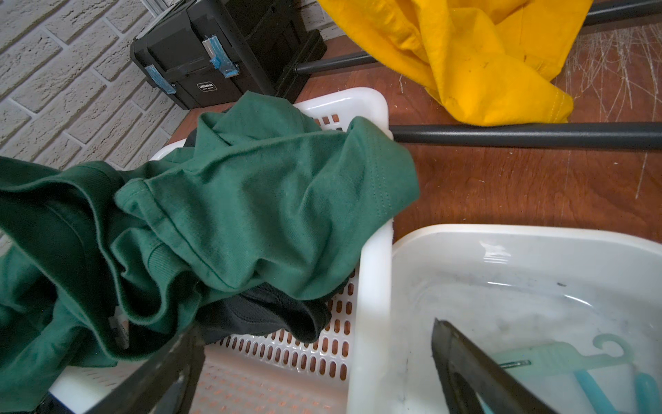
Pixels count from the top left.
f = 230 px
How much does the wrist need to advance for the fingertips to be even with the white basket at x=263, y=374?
About 6.1 centimeters

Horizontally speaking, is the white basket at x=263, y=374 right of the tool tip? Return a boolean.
False

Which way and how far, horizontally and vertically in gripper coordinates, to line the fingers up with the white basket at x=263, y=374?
Left 5.2 centimeters, down 13.7 centimeters

